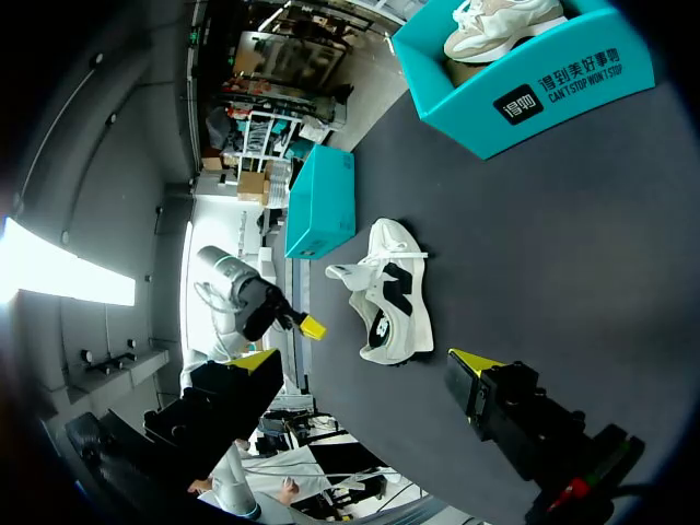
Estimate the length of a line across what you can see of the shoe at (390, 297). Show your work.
Real span ≈ 23.0 cm
Endpoints: (368, 245), (414, 353)
Span in pixels = √((414 − 368)² + (353 − 245)²) = 117 px
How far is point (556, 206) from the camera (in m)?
0.21
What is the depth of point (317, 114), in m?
2.66
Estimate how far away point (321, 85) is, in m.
3.54
